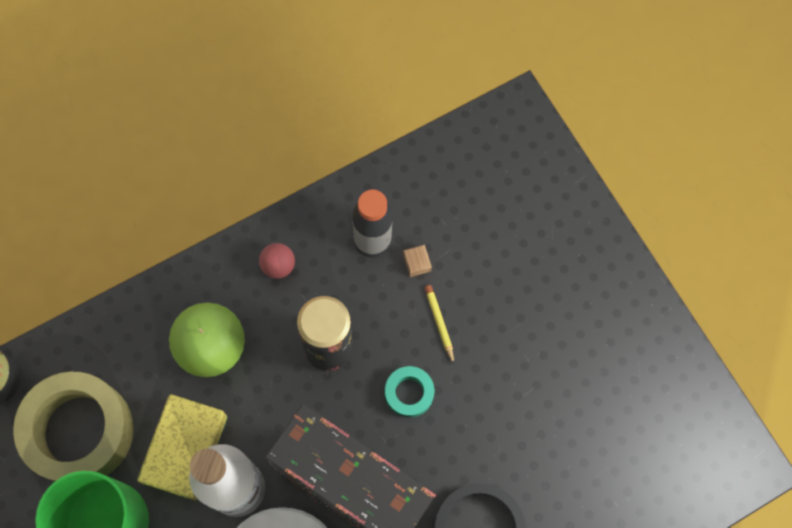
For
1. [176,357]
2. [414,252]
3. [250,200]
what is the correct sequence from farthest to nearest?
[250,200] → [414,252] → [176,357]

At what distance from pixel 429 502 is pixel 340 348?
207 millimetres

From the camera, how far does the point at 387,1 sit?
2081 mm

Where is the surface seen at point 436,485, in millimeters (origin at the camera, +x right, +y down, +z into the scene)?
(43, 240, 1183)

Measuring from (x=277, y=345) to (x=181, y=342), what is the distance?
0.388ft

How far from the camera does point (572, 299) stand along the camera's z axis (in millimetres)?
1246

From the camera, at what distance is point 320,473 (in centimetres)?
99.2

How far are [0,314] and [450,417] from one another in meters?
1.02

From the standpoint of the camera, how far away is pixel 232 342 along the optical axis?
116.0cm

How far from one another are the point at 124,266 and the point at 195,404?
32.06 inches

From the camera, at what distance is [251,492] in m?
1.07

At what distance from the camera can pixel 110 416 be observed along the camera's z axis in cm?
114.9

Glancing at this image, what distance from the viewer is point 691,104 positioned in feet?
6.68

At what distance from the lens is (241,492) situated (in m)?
1.03

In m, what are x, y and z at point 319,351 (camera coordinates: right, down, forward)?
(-0.078, 0.089, 1.110)

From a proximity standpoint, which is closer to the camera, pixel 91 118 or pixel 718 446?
pixel 718 446

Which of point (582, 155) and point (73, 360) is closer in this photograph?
point (73, 360)
